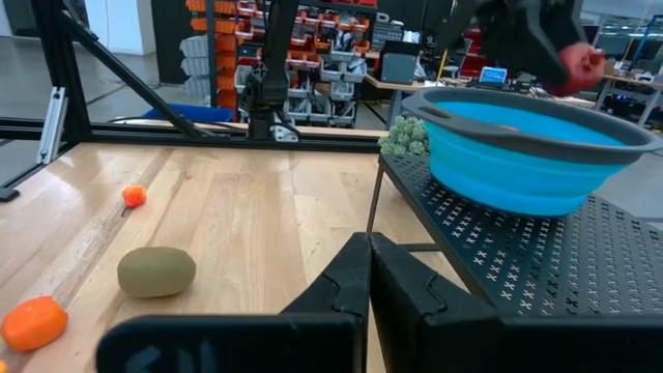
From the wrist camera view, how far is the olive-tan oval fruit from the fingertips?
Answer: ~11.4 inches.
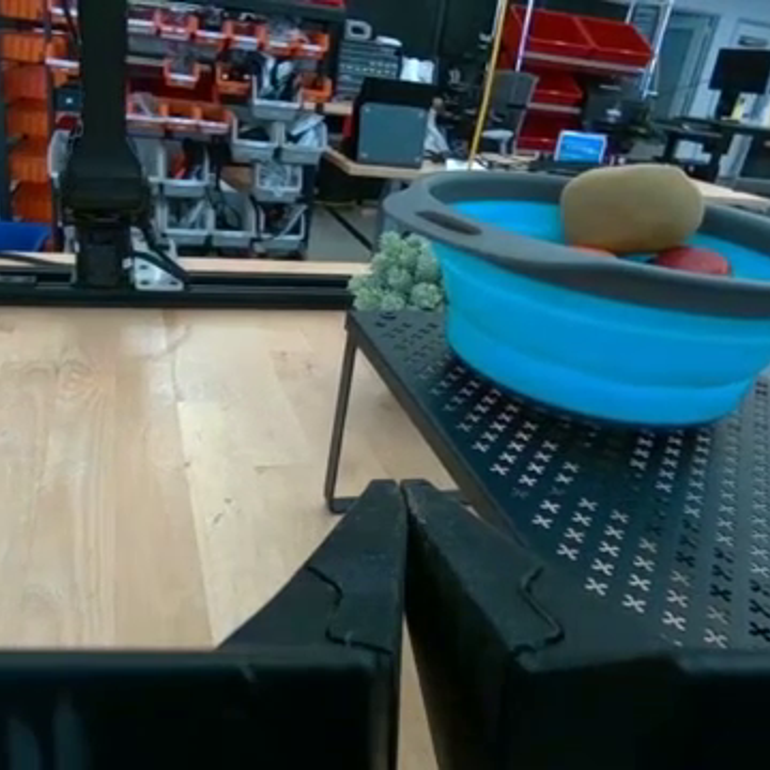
From the wrist camera view, how far is the bowl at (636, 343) from the fingertips?
Answer: ~7.3 inches.
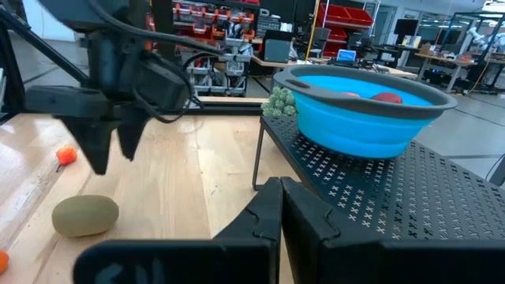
From the wrist camera view, how far is the bowl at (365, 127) from the fingertips?
Answer: ~7.3 inches.
